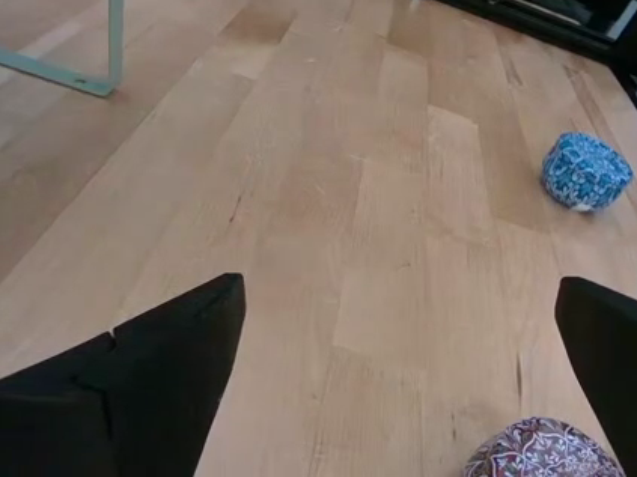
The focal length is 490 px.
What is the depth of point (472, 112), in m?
0.458
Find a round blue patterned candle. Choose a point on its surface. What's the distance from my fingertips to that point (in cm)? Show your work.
Where the fingertips would meet: pixel (399, 296), depth ≈ 11.0 cm
Round blue patterned candle: pixel (588, 173), depth ≈ 36.4 cm
Forward = object depth - fingertip depth = 36.4 - 11.0 = 25.4 cm
Right of the fingertips ≈ 16.5 cm
Down from the fingertips ≈ -4.7 cm
Distance = sqrt(forward^2 + right^2 + down^2) = sqrt(25.4^2 + 16.5^2 + (-4.7)^2) = 30.7 cm
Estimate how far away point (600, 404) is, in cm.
9.0
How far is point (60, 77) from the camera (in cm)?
30.7
